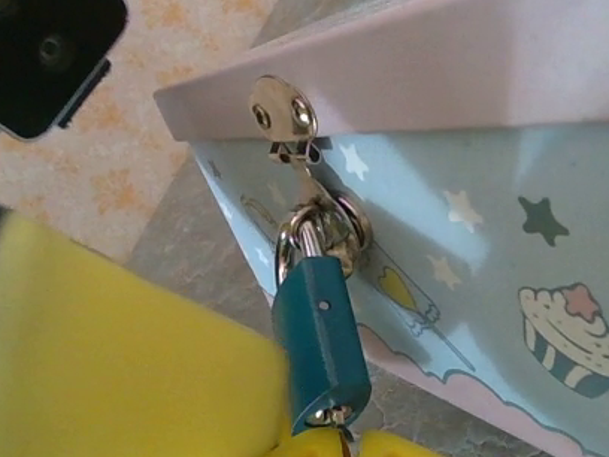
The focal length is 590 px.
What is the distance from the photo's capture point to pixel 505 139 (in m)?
0.07

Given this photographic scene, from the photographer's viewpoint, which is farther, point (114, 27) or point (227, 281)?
point (227, 281)

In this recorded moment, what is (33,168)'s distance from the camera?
0.66 metres

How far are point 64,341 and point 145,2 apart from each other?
69.3cm

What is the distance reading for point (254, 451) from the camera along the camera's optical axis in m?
0.08

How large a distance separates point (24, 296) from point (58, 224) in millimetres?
650

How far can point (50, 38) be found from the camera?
135mm

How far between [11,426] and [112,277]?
19mm

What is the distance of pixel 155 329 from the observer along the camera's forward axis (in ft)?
0.24

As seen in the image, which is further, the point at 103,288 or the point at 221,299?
the point at 221,299

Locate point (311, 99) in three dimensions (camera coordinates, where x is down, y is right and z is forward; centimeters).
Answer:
(-2.0, 0.1, 9.1)

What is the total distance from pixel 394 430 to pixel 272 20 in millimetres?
541

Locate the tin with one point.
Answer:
[591, 187]

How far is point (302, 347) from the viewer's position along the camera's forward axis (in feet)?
0.31

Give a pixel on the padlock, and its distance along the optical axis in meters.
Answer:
(321,344), 0.092 meters

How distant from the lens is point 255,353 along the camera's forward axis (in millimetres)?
81

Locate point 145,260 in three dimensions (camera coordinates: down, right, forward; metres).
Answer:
(0.031, -0.152, 0.577)

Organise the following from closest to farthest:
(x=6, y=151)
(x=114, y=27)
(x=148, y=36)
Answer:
(x=114, y=27)
(x=6, y=151)
(x=148, y=36)

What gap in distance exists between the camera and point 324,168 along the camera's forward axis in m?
0.10

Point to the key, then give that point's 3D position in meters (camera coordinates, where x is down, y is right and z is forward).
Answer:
(347, 441), at (0.031, 0.006, 0.085)
